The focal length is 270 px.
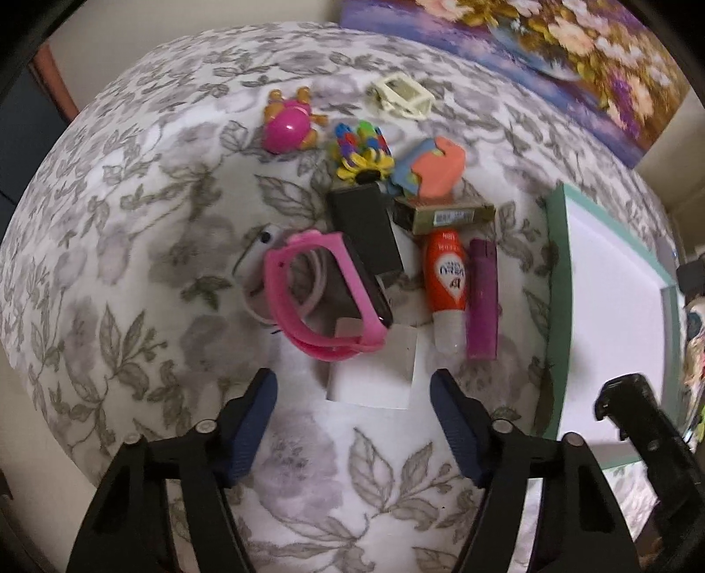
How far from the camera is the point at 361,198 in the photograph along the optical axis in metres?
0.132

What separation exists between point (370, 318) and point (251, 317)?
83mm

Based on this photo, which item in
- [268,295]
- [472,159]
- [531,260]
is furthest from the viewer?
[472,159]

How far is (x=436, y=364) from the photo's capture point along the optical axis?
15.4 cm

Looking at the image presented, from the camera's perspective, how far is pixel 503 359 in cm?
15.7

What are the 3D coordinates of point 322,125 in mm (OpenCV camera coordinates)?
(-25, -151, 194)

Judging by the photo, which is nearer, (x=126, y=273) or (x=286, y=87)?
(x=126, y=273)

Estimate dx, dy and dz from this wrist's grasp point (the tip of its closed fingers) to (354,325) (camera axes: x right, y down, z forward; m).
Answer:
(0.002, -0.023, 0.005)

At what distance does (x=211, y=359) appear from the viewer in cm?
14.5

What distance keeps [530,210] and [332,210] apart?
0.179 meters

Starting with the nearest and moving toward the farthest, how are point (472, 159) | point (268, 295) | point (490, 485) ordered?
1. point (490, 485)
2. point (268, 295)
3. point (472, 159)

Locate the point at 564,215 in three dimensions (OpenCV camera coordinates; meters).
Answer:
(0.170, -0.070, 0.157)

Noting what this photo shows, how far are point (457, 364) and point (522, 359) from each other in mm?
54

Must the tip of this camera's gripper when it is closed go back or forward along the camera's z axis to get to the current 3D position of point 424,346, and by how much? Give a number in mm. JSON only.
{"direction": "forward", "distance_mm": 25}

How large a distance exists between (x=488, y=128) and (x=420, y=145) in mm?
115

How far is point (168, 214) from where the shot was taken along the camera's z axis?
16.7cm

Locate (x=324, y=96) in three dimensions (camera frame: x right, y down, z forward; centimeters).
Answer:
(-2.6, -20.3, 20.8)

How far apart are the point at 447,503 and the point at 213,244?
0.231 meters

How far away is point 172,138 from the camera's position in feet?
0.613

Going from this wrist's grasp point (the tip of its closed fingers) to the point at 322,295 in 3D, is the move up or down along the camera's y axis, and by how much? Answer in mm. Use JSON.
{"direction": "up", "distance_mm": 39}

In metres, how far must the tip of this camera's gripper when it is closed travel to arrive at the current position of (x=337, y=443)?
0.046

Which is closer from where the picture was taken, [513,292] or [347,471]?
[347,471]

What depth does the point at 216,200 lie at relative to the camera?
17.2 cm

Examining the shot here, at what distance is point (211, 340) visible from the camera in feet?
0.486

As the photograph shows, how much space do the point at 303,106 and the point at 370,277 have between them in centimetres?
16.9

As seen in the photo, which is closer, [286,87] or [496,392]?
[496,392]

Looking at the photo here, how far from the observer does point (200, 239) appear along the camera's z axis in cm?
16.3
